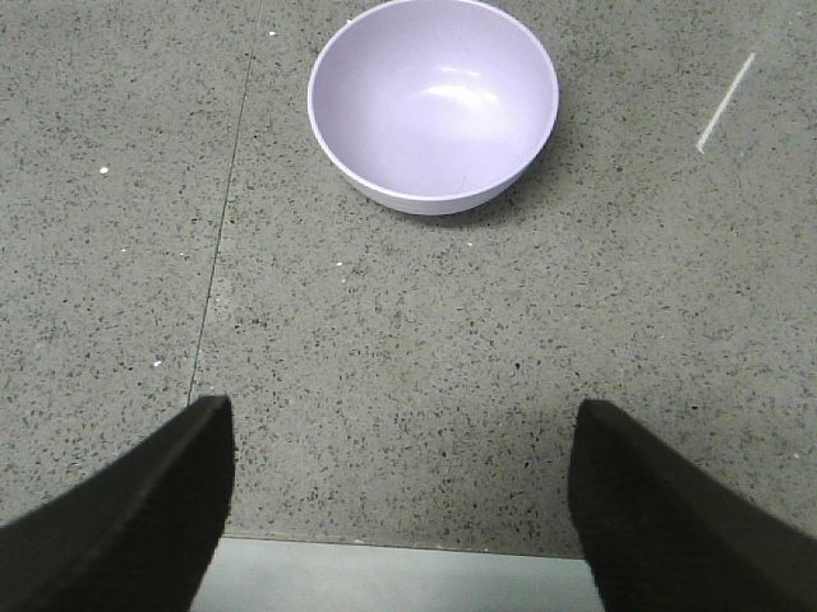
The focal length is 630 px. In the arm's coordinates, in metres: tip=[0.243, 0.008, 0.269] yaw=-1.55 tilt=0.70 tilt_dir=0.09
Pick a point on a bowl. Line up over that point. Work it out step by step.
Bowl: pixel (432, 96)
Spot straight below the gripper: (423, 481)
Error right in the picture ≈ 0.003 m
Error up in the picture ≈ 0.226 m
Picture right, in the arm's axes = (cos(yaw), sin(yaw)) = (cos(-1.55), sin(-1.55)) = (0.021, -1.000)
Picture up, in the arm's axes = (-sin(yaw), cos(yaw)) = (1.000, 0.021)
Move = error right × picture right + error up × picture up = 0.003 × (0.021, -1.000) + 0.226 × (1.000, 0.021) = (0.226, 0.002) m
Target = tip + move = (0.243, 0.008) + (0.226, 0.002) = (0.469, 0.010) m
Length of the move = √(0.226² + 0.002²) = 0.226 m
Lined up before the move (within 0.02 m)? 0.226 ≥ 0.02, so no
